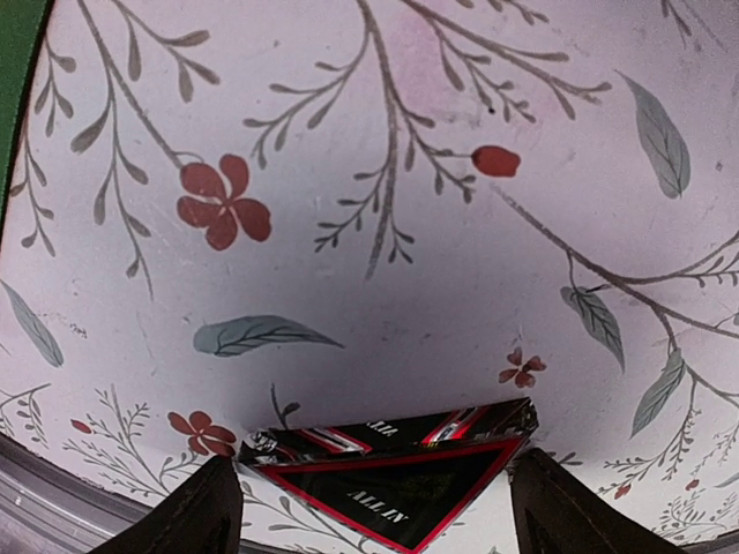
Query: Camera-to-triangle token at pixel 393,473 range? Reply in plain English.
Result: Approximately 8.2 cm.
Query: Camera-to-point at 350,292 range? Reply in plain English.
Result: Approximately 7.2 cm.
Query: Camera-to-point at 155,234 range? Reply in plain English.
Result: Approximately 6.8 cm.
